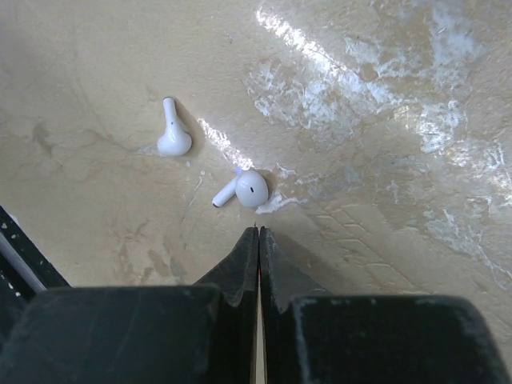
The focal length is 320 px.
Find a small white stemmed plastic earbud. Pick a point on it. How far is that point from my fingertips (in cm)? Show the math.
Where the fingertips would meet: at (259, 234), depth ≈ 14.9 cm
Small white stemmed plastic earbud: at (250, 187), depth ≈ 15.0 cm
Ahead = object depth - fingertip depth = 15.0 - 14.9 = 0.1 cm
Right of the fingertips ≈ -0.4 cm
Down from the fingertips ≈ -2.2 cm
Straight-line distance = √(ahead² + right² + down²) = √(0.1² + (-0.4)² + (-2.2)²) = 2.2 cm
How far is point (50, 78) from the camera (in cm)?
19.9
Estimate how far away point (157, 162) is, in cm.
17.7
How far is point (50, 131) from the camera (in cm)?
20.4
